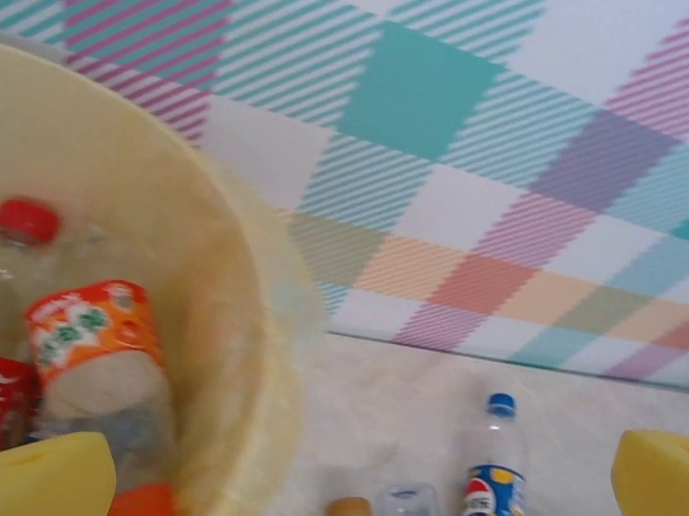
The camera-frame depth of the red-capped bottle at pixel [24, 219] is 26.9 cm.
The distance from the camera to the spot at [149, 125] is 22.8 cm.
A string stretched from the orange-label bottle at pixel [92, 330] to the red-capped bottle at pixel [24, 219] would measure 9.3 cm.
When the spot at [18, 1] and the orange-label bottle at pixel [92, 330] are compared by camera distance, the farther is the spot at [18, 1].
